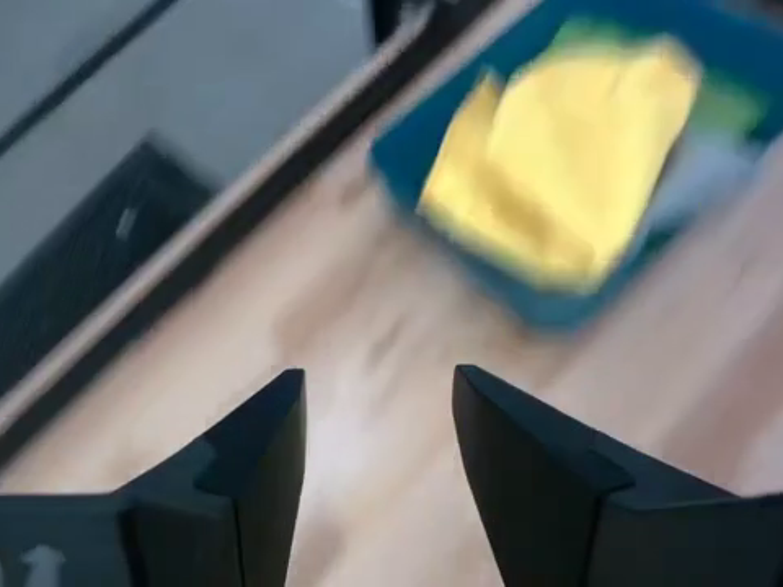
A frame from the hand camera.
Would the right arm have the shorter reach to the teal bin at (741, 48), if arms stood at the photo's left and right edges?
Answer:
yes
When the yellow fabric at (553, 152) is dragged toward the photo's centre, which side of it leads, right or left?
Answer:
left
Cutting the print down the middle and keeping only the right piece, would you still have most of the teal bin at (741, 48)?
Answer:
yes
Does the yellow fabric at (553, 152) appear somewhere other than left of the photo's centre?
Answer:
yes
